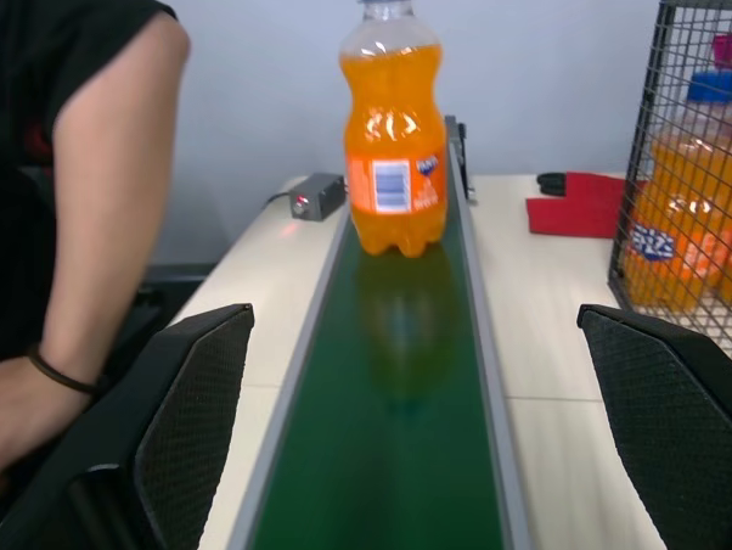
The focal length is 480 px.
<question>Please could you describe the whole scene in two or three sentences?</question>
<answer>A green conveyor belt with grey edges runs across a pale tabletop towards a plain light wall, and a bottle of orange soda stands on it. On the left are a person's bare arm with a dark band at the wrist and a small grey box with a red light, while on the right are a red item and a black wire mesh basket containing orange soda. Two black, textured gripper fingers reach in from the lower corners.</answer>
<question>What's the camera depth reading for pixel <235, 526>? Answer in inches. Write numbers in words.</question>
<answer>six inches</answer>
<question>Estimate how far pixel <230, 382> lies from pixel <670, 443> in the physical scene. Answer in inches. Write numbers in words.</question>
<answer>three inches</answer>
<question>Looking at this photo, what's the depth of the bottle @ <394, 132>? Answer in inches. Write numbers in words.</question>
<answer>eleven inches</answer>
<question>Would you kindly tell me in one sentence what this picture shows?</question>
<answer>The picture shows an orange soda bottle upright on a green conveyor belt, with a person's arm on the left and a wire mesh basket holding more orange soda on the right.</answer>
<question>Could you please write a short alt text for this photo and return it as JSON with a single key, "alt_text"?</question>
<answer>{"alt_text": "A bottle of orange soda standing on a green conveyor belt, seen between two dark gripper fingers."}</answer>
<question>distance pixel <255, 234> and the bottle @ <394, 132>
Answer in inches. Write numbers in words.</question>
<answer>twelve inches</answer>
